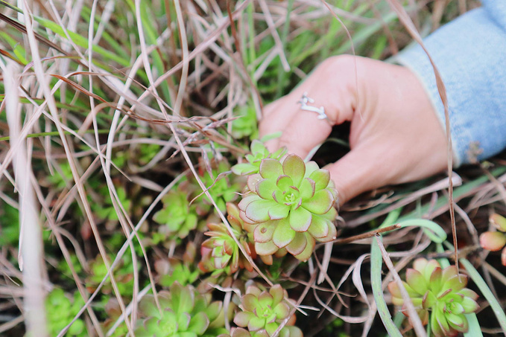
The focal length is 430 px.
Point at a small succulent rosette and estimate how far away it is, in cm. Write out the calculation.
Position in the image: (289, 207)
Endpoints: (288, 251), (291, 155)
Apparent span = √((291 - 288)² + (251 - 155)²) = 96 px
Real span ≈ 4.8 cm
Distance from the camera = focal length × real span / apparent span = 430 × 4.8 / 96 = 21.5 cm
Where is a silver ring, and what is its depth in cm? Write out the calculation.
Position in the image: (311, 108)
Endpoints: (300, 98), (328, 119)
Apparent span = √((328 - 300)² + (119 - 98)²) = 35 px
Real span ≈ 2.2 cm
Distance from the camera = focal length × real span / apparent span = 430 × 2.2 / 35 = 27.0 cm
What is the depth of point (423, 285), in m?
0.228
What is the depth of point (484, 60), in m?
0.263
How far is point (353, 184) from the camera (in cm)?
25.6
